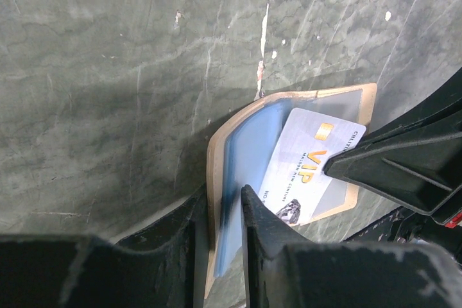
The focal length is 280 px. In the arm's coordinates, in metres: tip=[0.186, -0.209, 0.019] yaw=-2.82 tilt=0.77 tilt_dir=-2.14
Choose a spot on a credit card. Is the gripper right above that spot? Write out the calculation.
Credit card: at (319, 135)
Going straight down, the gripper lands at: (226, 188)
Offset right in the picture: about 0.069 m
Offset up in the picture: about 0.017 m
Picture right, in the arm's axes = (cos(yaw), sin(yaw)) = (cos(-2.82), sin(-2.82)) = (-0.949, -0.316)
Picture up, in the arm's axes = (-sin(yaw), cos(yaw)) = (0.316, -0.949)
Move = offset right * picture right + offset up * picture up = 0.069 * (-0.949, -0.316) + 0.017 * (0.316, -0.949) = (-0.060, -0.038) m
Target = tip + move = (0.186, -0.209) + (-0.060, -0.038) = (0.126, -0.247) m
Distance to move = sqrt((-0.060)^2 + (-0.038)^2) = 0.071 m
Lined up (within 0.02 m)? 0.071 >= 0.02, so no
